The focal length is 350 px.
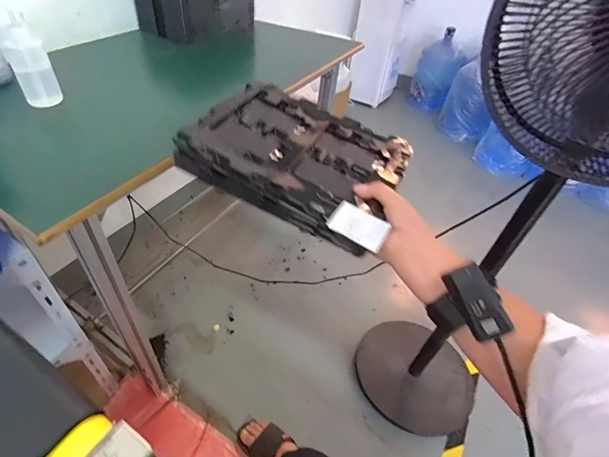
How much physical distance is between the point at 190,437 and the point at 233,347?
283 mm

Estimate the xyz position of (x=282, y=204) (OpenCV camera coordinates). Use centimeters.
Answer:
(-2.8, -2.8, 41.8)

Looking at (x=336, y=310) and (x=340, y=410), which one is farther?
(x=336, y=310)

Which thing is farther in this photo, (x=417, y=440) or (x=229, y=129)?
(x=417, y=440)

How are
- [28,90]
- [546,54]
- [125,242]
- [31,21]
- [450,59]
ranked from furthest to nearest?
1. [450,59]
2. [125,242]
3. [31,21]
4. [28,90]
5. [546,54]

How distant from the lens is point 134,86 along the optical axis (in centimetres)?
93.6

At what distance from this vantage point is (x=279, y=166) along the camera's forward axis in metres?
0.450

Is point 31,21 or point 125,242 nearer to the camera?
point 31,21

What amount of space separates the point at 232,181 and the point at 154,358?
2.061 ft

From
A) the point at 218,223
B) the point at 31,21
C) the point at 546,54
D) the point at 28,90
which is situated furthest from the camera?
the point at 218,223

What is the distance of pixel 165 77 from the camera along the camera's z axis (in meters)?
0.969

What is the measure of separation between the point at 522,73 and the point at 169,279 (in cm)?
119.2

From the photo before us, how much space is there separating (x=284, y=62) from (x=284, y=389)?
1.056m

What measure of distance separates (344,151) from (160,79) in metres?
0.740

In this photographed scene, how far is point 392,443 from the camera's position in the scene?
38.23 inches

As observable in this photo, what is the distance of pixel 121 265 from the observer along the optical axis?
121.1 cm

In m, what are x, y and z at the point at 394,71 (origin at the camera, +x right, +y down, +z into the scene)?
(0.580, -1.032, 2.353)

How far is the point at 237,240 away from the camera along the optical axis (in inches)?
54.11

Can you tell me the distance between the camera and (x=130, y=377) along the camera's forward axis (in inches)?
38.25

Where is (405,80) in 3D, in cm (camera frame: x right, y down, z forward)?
(65.0, -96.8, 235.8)

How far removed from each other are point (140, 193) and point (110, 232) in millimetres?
264

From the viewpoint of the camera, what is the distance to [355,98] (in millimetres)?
2463

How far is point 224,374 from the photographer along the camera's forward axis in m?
1.041
